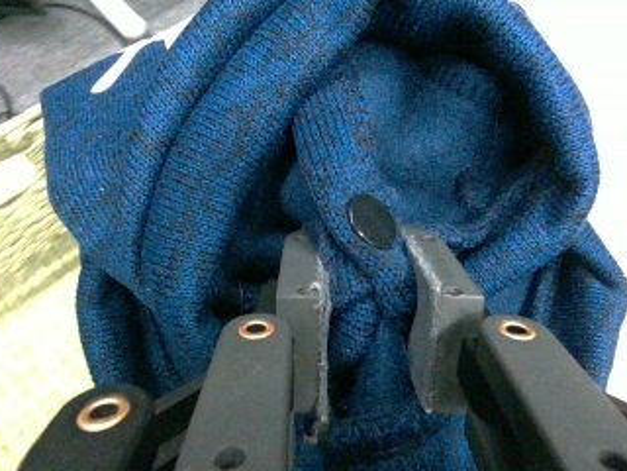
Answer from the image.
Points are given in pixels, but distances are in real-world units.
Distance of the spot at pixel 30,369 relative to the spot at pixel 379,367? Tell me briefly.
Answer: That's roughly 0.320 m.
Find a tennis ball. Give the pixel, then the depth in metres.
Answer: I can't spot any tennis ball.
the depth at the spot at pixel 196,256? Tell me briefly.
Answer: The spot at pixel 196,256 sits about 0.088 m away.
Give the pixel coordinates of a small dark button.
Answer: 371,218
